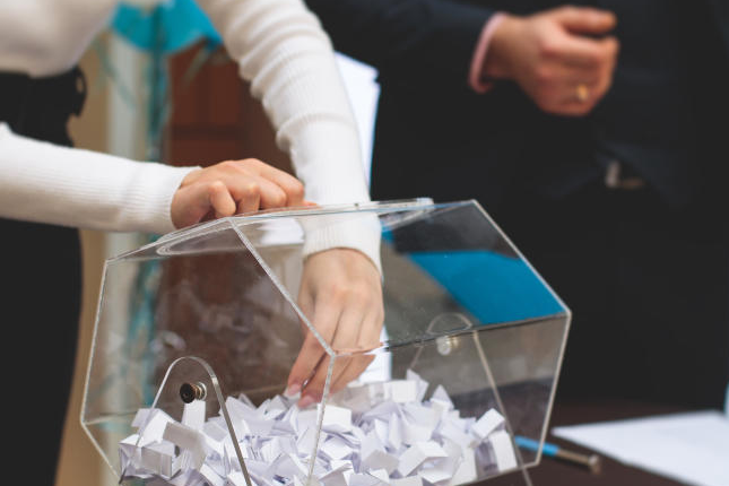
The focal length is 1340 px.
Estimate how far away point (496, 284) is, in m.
0.994
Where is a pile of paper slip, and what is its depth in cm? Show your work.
Pixel: (281, 450)
Edge pixels: (126, 474), (505, 433)
Size in pixels = √((505 - 126)² + (474 - 433)²) = 381 px
True size ≈ 25.3 cm
Distance = focal length × true size / size in pixels = 1340 × 25.3 / 381 = 89.0 cm
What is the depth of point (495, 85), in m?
1.485
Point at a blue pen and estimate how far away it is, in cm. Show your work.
Pixel: (562, 453)
Edge pixels: (515, 439), (601, 466)
Size in pixels = √((601 - 515)² + (466 - 439)²) = 90 px
True size ≈ 8.0 cm
Distance = focal length × true size / size in pixels = 1340 × 8.0 / 90 = 119.1 cm
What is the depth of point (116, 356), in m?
0.937
